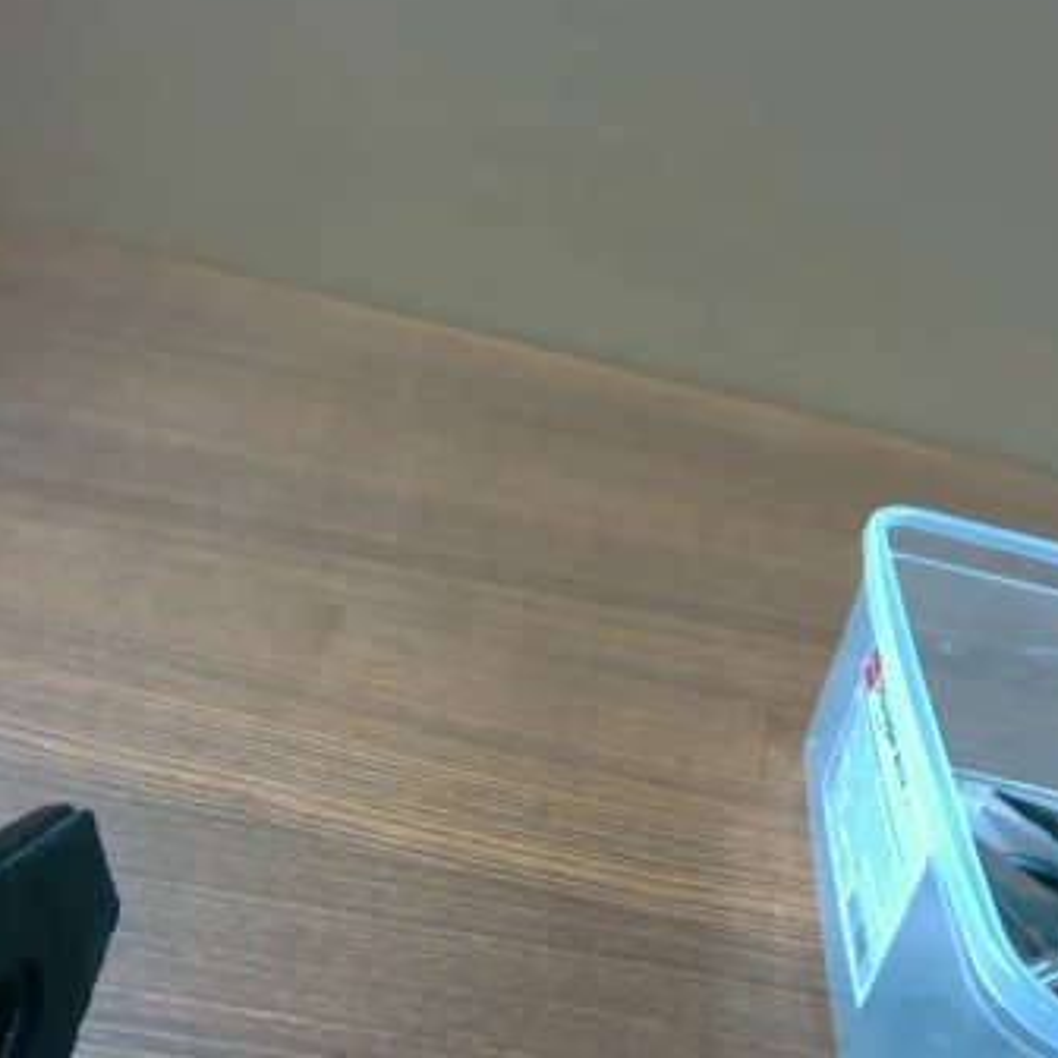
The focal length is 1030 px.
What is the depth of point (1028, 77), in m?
0.52
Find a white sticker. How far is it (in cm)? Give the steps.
Pixel: (873, 817)
Endpoints: (871, 656), (883, 955)
Apparent span = √((883 - 871)² + (955 - 656)²) = 299 px
True span ≈ 7.6 cm
Distance = focal length · true span / apparent span = 1030 · 7.6 / 299 = 26.2 cm
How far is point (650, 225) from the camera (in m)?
0.58
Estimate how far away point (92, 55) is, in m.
0.56
